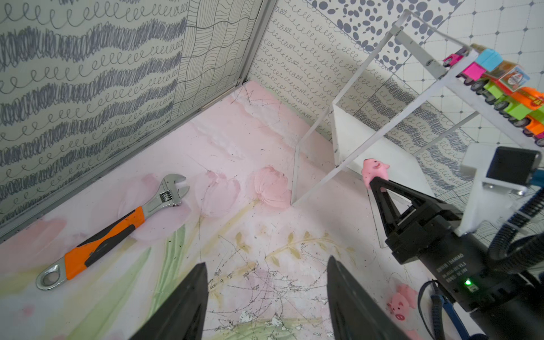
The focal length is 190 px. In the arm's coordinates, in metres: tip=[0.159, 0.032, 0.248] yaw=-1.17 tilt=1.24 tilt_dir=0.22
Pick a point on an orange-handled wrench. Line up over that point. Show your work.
Orange-handled wrench: pixel (108, 233)
Going straight down, the gripper lands at: (185, 318)
Offset right in the picture: about -0.124 m
Offset up in the picture: about 0.082 m
Picture right, in the arm's axes = (cos(yaw), sin(yaw)) = (cos(-1.17), sin(-1.17)) = (0.390, -0.921)
Picture up, in the arm's axes = (-sin(yaw), cos(yaw)) = (0.921, 0.390)
Move = offset right * picture right + offset up * picture up = -0.124 * (0.390, -0.921) + 0.082 * (0.921, 0.390) = (0.027, 0.146) m
New position = tip + move = (0.159, 0.032) + (0.027, 0.146) = (0.186, 0.178) m
Distance to move = sqrt(0.027^2 + 0.146^2) = 0.148 m
Lined up to begin with (within 0.02 m)? 0.148 >= 0.02, so no
